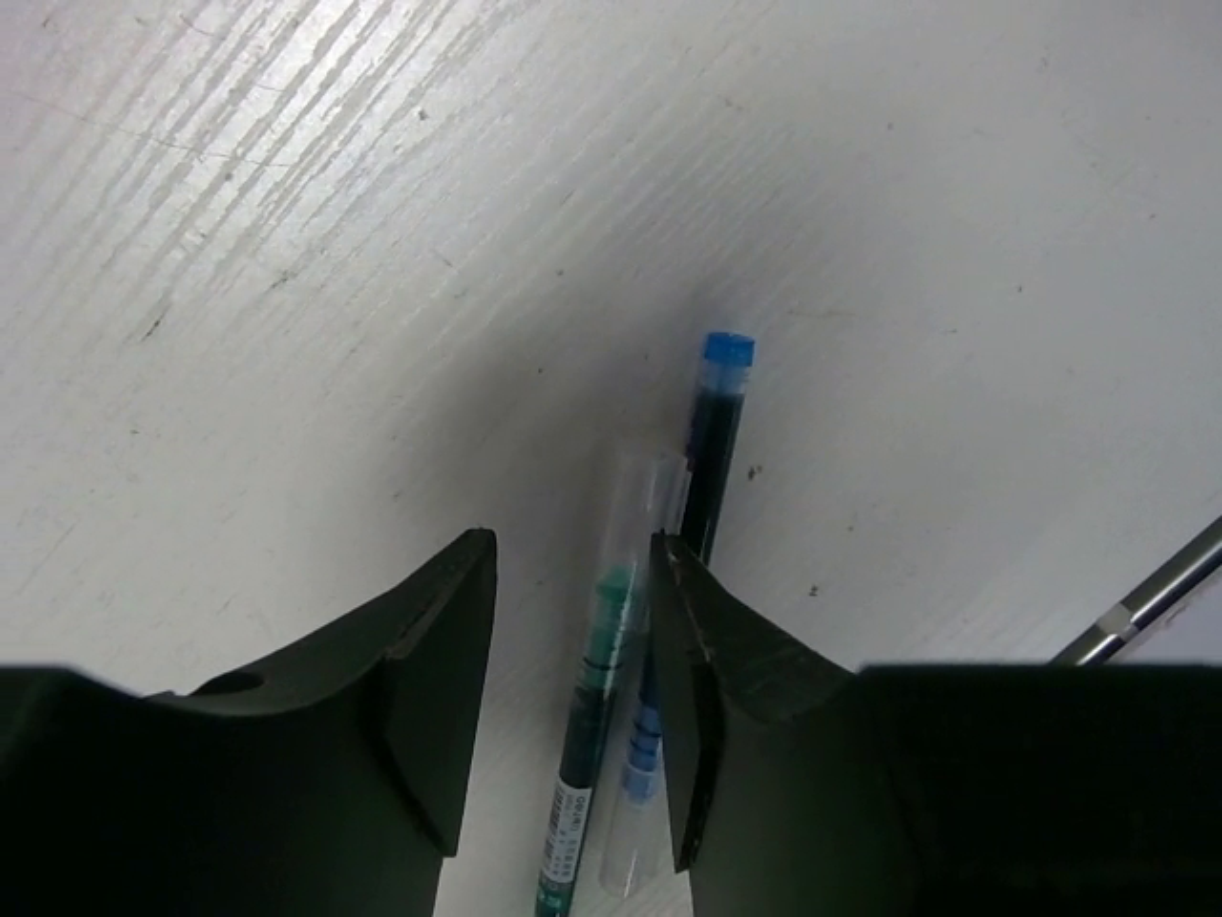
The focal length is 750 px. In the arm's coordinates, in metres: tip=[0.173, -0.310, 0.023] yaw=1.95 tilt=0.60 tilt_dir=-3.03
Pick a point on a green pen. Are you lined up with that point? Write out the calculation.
Green pen: pixel (596, 673)
Spot straight below the gripper: (561, 526)
Offset right in the image ≈ 0.007 m
Offset up in the image ≈ -0.035 m
Image right, in the arm's axes = (cos(yaw), sin(yaw)) = (cos(1.95), sin(1.95)) = (-0.370, 0.929)
Image up, in the arm's axes = (-sin(yaw), cos(yaw)) = (-0.929, -0.370)
Move = offset right × image right + offset up × image up = 0.007 × (-0.370, 0.929) + (-0.035) × (-0.929, -0.370) = (0.030, 0.019) m
Target = tip + move = (0.173, -0.310) + (0.030, 0.019) = (0.203, -0.291) m
Length of the move = √(0.030² + 0.019²) = 0.036 m
Lined up (within 0.02 m)? 0.036 ≥ 0.02, so no
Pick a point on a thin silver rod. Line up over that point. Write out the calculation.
Thin silver rod: pixel (1146, 602)
Spot straight below the gripper: (561, 526)
Offset right in the image ≈ 0.150 m
Offset up in the image ≈ -0.031 m
Image right, in the arm's axes = (cos(yaw), sin(yaw)) = (cos(1.95), sin(1.95)) = (-0.370, 0.929)
Image up, in the arm's axes = (-sin(yaw), cos(yaw)) = (-0.929, -0.370)
Move = offset right × image right + offset up × image up = 0.150 × (-0.370, 0.929) + (-0.031) × (-0.929, -0.370) = (-0.027, 0.151) m
Target = tip + move = (0.173, -0.310) + (-0.027, 0.151) = (0.146, -0.159) m
Length of the move = √((-0.027)² + 0.151²) = 0.153 m
Already lined up (within 0.02 m)? 0.153 ≥ 0.02, so no
